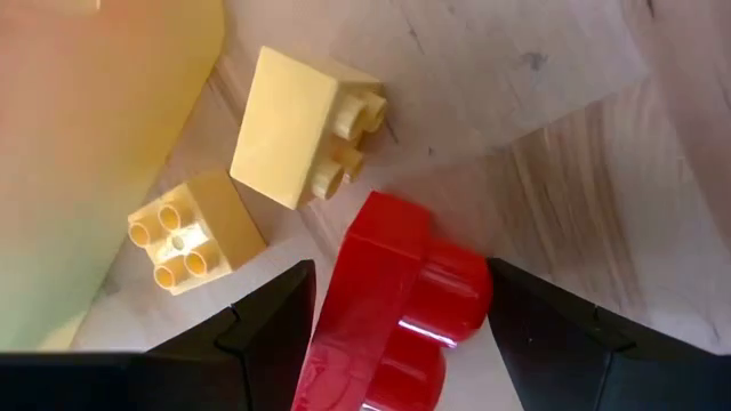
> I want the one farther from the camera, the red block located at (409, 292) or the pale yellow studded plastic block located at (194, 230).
the pale yellow studded plastic block
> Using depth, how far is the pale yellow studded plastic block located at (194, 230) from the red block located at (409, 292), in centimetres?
about 7.1cm
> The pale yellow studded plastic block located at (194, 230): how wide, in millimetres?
about 35mm
